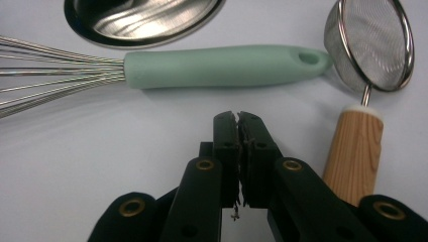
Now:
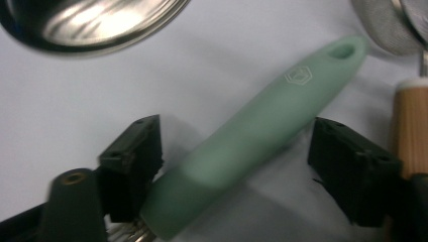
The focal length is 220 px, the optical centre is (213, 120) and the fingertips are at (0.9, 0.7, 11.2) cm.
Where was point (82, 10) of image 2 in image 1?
[125, 16]
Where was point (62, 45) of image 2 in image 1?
[105, 36]
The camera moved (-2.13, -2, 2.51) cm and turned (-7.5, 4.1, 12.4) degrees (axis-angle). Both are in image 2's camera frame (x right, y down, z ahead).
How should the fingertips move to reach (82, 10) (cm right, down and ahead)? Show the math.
Match in image 1: (125, 16)
Lens distortion: small
With the camera's turn undone = (125, 16) rotated by (7.5, -4.1, -12.4) degrees = (73, 0)
Disparity in y = 0 - 10 = -10 px
Pixels from centre = 0 - 120 = -120 px
Depth = (focal length · move down - pixels from centre · move ahead) / disparity = (220 · (-2) - (-120) · 2.51) / (-10) = (-440 - (-301.2)) / (-10) = -138.8 / (-10) = 13.9 cm
Right of the camera = (x - centre x) · depth / focal length = (82 - 213) · 13.9 / 220 = -8.3 cm
Down from the camera = (y - centre y) · depth / focal length = (10 - 120) · 13.9 / 220 = -7.0 cm
From the fingertips = (right, down, depth) - fingertips = (-8.3, -7.0, 13.9) - (0.9, 0.7, 11.2) = (-9.2, -7.7, 2.7) cm
Between the fingers? no
